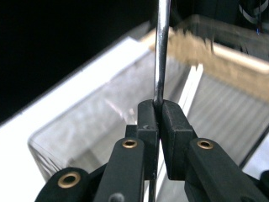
In this picture, how far from the camera is the spot at pixel x=252, y=9? 120.6 cm.
In this picture, how far from the camera is the spot at pixel x=183, y=144? 7.3 cm.
In this picture, how far from the camera is the spot at pixel x=70, y=62? 103.7 cm.
